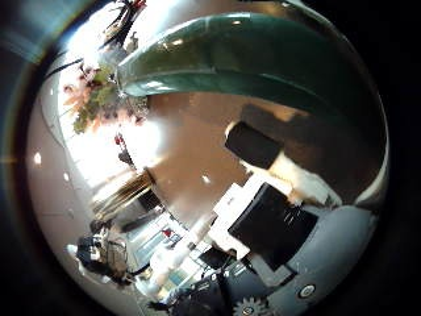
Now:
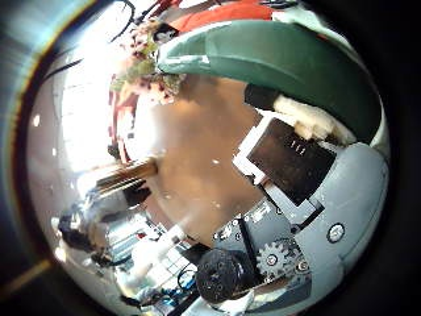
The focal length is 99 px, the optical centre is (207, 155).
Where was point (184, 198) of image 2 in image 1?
[186, 211]
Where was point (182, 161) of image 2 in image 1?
[168, 173]
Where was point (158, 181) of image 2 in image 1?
[159, 190]
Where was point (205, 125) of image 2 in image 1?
[174, 121]
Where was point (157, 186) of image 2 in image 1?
[160, 195]
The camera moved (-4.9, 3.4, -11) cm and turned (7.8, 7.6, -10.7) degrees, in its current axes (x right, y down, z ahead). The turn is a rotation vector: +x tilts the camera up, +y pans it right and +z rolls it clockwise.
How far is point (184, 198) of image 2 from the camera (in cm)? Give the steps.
In image 1: (186, 211)
Lens distortion: too large to triangulate
Depth by eye ~ 35.9 cm
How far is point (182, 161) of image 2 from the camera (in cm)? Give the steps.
In image 1: (168, 173)
Lens distortion: small
Corrected for the turn = (168, 173) rotated by (-7.8, -7.6, 10.7) degrees = (146, 179)
Parallax in x = 146 - 182 = -36 px
Pixels from centre = 146 - 207 = -61 px
Depth = (focal length * move right - pixels from centre * move ahead) / parallax = (99 * (-4.9) - (-61) * (-11)) / (-36) = (-485.1 - 671) / (-36) = -1156.1 / (-36) = 32.1 cm
